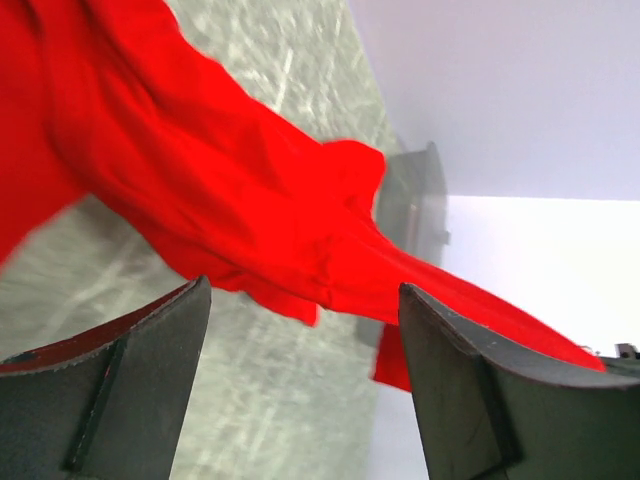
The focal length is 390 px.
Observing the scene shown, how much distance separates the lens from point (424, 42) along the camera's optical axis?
594 millimetres

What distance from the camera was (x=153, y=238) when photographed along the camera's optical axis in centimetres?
27.9

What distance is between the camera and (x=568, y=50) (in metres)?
0.551

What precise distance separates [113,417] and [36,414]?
24 mm

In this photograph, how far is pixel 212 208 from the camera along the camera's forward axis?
24.1cm

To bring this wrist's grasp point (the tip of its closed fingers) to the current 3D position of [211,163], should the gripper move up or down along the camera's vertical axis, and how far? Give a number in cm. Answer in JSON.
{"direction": "up", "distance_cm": 6.7}

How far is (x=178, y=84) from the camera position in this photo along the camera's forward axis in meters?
0.232

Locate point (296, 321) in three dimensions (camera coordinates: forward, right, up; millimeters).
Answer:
(495, -28, -100)

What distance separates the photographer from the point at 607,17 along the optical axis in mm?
497

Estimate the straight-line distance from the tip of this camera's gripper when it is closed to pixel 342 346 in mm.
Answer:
525

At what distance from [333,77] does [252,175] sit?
333 mm

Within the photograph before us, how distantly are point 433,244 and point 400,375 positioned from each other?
2.186 ft

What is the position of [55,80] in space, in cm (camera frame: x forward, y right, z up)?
(20.5, -13.9, 8.6)

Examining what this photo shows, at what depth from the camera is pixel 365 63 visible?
2.095 feet

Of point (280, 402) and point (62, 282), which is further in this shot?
point (280, 402)

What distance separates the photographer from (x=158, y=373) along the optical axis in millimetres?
103

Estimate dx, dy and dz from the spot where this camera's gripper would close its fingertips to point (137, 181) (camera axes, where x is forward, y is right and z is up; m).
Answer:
(0.080, -0.101, 0.054)

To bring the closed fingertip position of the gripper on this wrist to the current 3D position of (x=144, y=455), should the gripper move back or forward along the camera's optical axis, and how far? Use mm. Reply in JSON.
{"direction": "back", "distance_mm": 54}

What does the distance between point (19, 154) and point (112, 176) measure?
44 millimetres

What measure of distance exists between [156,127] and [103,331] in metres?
0.161

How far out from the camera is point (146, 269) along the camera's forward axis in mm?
282

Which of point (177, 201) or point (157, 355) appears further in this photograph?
point (177, 201)

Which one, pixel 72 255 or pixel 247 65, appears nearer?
pixel 72 255

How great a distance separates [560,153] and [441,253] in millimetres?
338

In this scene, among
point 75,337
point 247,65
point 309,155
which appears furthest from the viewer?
point 309,155

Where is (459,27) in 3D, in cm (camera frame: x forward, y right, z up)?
(55.6, 20.2, 30.8)

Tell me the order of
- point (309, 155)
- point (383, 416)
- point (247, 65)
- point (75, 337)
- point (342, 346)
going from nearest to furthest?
point (75, 337)
point (247, 65)
point (309, 155)
point (342, 346)
point (383, 416)
